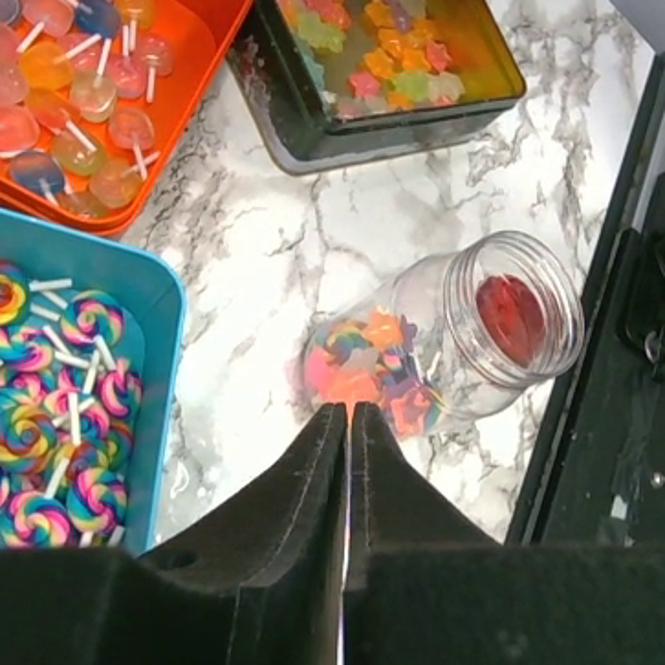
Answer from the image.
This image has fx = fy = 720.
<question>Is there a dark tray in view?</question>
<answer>Yes.</answer>
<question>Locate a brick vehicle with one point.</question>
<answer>No brick vehicle in this image.</answer>
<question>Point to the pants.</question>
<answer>Pants not found.</answer>
